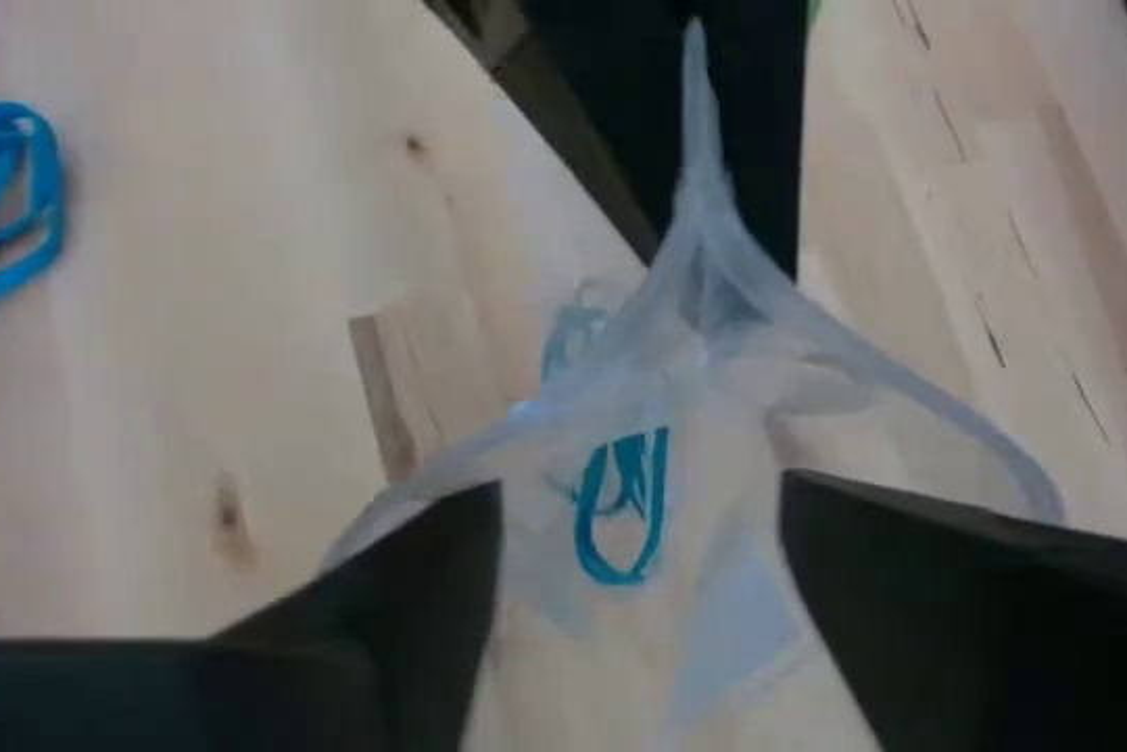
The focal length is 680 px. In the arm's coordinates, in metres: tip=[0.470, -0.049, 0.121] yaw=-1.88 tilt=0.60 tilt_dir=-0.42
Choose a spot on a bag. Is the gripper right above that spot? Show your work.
Bag: pixel (637, 606)
Going straight down, the gripper lands at: (578, 519)
Gap right in the image ≈ 0.020 m
Gap up in the image ≈ -0.028 m
Image right, in the arm's axes = (cos(yaw), sin(yaw)) = (cos(-1.88), sin(-1.88)) = (-0.304, -0.953)
Image up, in the arm's axes = (-sin(yaw), cos(yaw)) = (0.953, -0.304)
Move = gap right · image right + gap up · image up = 0.020 · (-0.304, -0.953) + (-0.028) · (0.953, -0.304) = (-0.033, -0.011) m
Goal = tip + move = (0.470, -0.049) + (-0.033, -0.011) = (0.437, -0.060) m
Length of the move = √((-0.033)² + (-0.011)²) = 0.035 m
Lined up (within 0.02 m)? 0.035 ≥ 0.02, so no
